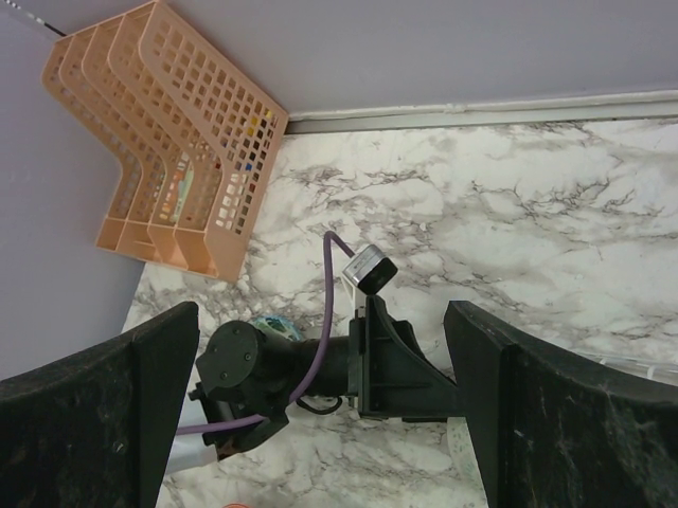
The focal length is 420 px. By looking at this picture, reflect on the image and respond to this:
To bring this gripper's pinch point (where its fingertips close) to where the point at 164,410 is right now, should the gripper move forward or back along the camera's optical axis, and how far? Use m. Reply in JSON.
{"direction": "back", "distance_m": 0.031}

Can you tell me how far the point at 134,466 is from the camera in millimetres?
100

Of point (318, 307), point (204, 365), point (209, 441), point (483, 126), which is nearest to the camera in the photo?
point (204, 365)

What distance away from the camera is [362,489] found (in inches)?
19.23

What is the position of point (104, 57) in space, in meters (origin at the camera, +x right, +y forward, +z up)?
(-0.356, 0.620, 0.298)

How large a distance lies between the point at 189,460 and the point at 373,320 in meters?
0.218

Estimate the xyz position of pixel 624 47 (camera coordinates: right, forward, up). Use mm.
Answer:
(282, 410, 208)

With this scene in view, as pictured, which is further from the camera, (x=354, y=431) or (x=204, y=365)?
(x=354, y=431)

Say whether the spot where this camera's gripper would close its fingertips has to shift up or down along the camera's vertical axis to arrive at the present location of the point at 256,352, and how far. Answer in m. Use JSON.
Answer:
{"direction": "down", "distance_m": 0.059}

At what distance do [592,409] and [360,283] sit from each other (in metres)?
0.337

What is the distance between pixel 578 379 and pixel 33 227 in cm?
88.7

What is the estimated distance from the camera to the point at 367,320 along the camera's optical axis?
0.356 metres

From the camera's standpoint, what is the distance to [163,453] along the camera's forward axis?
11.7 cm

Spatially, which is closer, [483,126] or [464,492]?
[464,492]

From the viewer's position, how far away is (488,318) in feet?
0.398

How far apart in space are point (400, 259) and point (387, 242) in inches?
1.32

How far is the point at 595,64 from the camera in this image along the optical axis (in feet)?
1.445

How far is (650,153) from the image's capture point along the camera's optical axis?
16.84 inches

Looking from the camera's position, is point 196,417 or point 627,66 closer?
point 196,417

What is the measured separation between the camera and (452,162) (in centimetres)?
54.9

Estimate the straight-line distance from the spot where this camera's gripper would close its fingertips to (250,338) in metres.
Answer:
0.210

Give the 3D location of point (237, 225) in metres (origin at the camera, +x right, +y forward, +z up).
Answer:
(-0.170, 0.690, 0.050)

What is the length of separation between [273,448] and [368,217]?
345 millimetres

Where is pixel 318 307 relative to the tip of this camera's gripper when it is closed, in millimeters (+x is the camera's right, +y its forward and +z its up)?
(-25, 448, -55)

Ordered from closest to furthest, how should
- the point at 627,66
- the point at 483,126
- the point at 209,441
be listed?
the point at 209,441 < the point at 627,66 < the point at 483,126

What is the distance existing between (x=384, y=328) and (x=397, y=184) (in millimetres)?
286

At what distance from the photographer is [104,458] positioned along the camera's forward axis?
0.288ft
